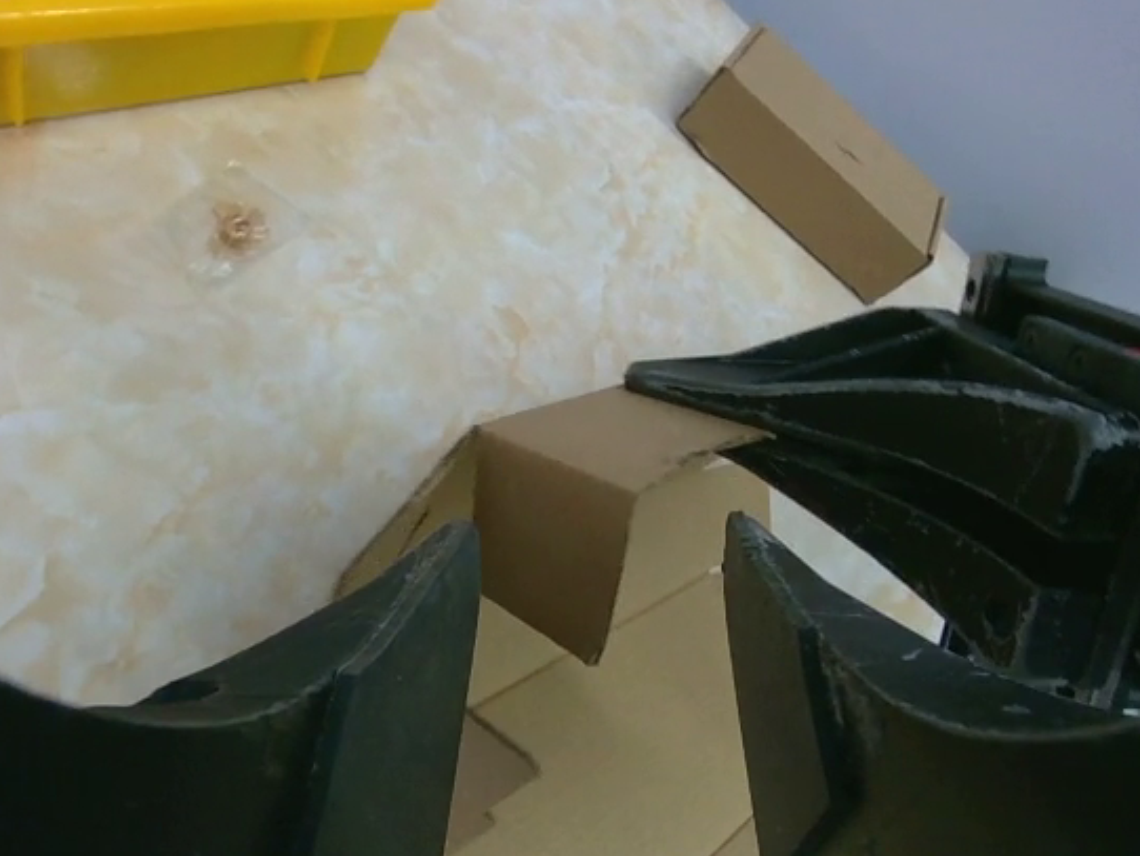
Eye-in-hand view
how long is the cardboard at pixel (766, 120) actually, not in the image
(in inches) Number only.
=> 7.1
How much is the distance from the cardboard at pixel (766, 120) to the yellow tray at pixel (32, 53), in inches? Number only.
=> 15.2
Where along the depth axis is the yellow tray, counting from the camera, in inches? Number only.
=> 10.6
